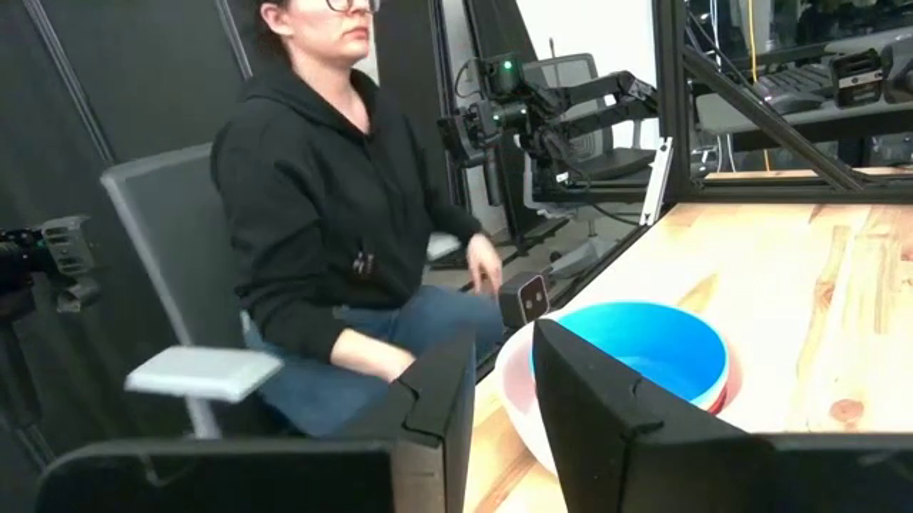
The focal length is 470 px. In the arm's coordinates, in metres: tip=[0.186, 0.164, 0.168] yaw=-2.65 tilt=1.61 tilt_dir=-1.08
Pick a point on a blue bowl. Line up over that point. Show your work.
Blue bowl: at (664, 342)
Where the gripper would land: below the picture
Error right in the picture ≈ 0.105 m
Error up in the picture ≈ 0.198 m
Picture right, in the arm's axes = (cos(yaw), sin(yaw)) = (cos(-2.65), sin(-2.65)) = (-0.882, -0.472)
Picture up, in the arm's axes = (-sin(yaw), cos(yaw)) = (0.472, -0.882)
Move = error right × picture right + error up × picture up = 0.105 × (-0.882, -0.472) + 0.198 × (0.472, -0.882) = (0.001, -0.224) m
New position = tip + move = (0.186, 0.164) + (0.001, -0.224) = (0.187, -0.060) m
Length of the move = √(0.001² + (-0.224)²) = 0.224 m
Lined up before moving (within 0.02 m)? 0.224 ≥ 0.02, so no
